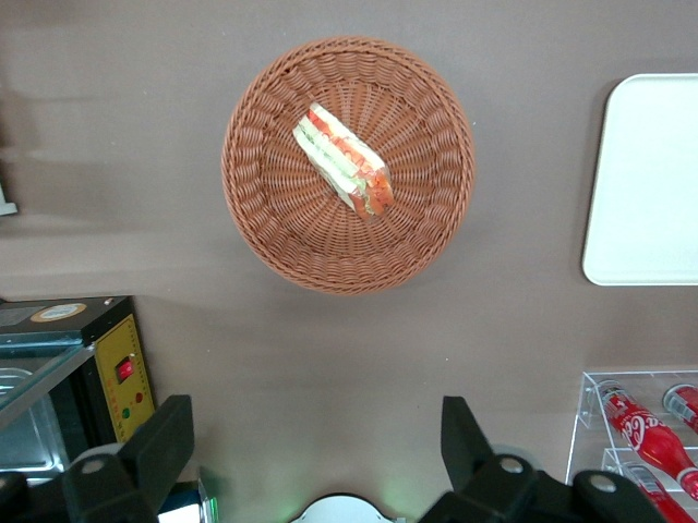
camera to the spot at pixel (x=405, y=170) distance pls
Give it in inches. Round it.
The spot at pixel (x=405, y=170) sits about 21 in away.

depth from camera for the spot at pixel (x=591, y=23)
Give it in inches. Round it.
About 19 in.

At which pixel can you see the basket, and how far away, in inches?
(x=273, y=184), 21 in

